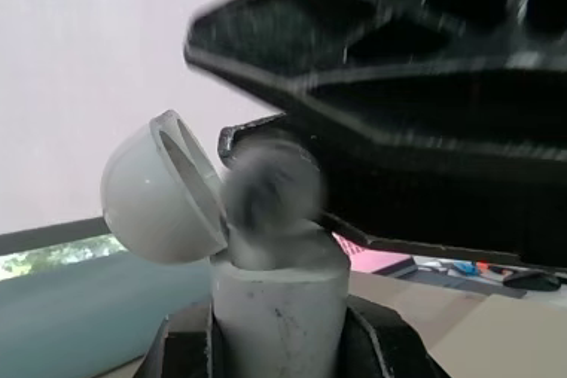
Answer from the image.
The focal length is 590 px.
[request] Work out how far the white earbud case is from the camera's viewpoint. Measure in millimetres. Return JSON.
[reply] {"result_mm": 80}
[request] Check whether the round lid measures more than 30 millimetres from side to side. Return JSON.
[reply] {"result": false}
